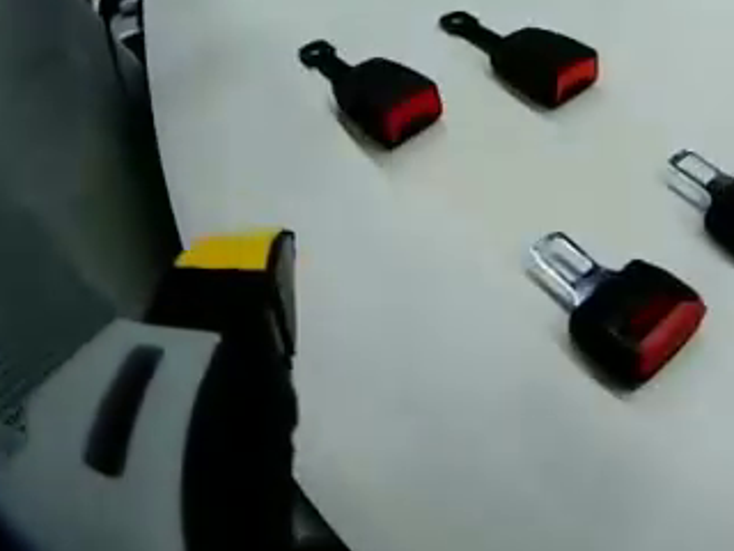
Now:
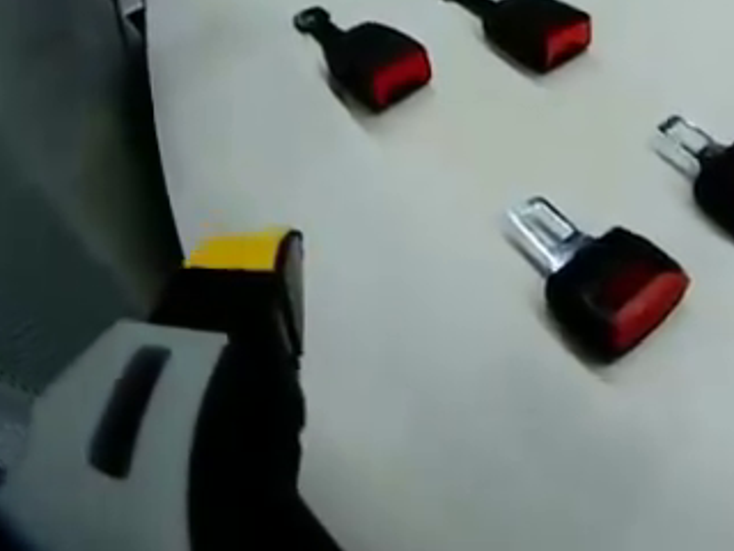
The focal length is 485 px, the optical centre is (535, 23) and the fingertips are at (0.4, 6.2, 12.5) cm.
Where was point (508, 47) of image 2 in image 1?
[517, 83]
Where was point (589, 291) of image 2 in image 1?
[614, 323]
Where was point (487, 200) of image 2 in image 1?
[505, 237]
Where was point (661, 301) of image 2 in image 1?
[681, 329]
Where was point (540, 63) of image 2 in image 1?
[549, 99]
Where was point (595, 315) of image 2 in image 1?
[620, 345]
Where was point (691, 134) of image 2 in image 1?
[701, 167]
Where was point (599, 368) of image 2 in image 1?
[624, 394]
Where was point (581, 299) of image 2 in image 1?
[606, 331]
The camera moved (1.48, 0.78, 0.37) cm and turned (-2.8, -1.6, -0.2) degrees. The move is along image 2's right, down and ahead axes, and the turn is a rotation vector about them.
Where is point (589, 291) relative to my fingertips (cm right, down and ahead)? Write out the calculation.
Match in image 1: (614, 323)
Lens distortion: too large to triangulate
Estimated depth: about 16.8 cm
Right of the camera: about 2.1 cm
Down from the camera: about 10.5 cm
Offset = (right, down, depth) - fingertips = (2.1, 10.5, 16.8) - (0.4, 6.2, 12.5) = (1.7, 4.3, 4.3) cm
Between the fingers? no
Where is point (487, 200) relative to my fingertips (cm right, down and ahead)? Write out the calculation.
Match in image 1: (505, 237)
Lens distortion: large, but it mostly cancels out here
With the camera's turn undone = (505, 237) rotated by (2.8, 1.6, 0.2) degrees = (518, 209)
Parallax in x = 518 - 487 = 31 px
Pixels from centre = 518 - 535 = -17 px
Depth = (focal length * move right - pixels from centre * move ahead) / parallax = (485 * 1.48 - (-17) * 0.37) / 31 = (717.8 - (-6.29)) / 31 = 724.09 / 31 = 23.4 cm
Right of the camera: about -2.4 cm
Down from the camera: about 9.0 cm
Offset = (right, down, depth) - fingertips = (-2.4, 9.0, 23.4) - (0.4, 6.2, 12.5) = (-2.8, 2.8, 10.9) cm
Between the fingers? no
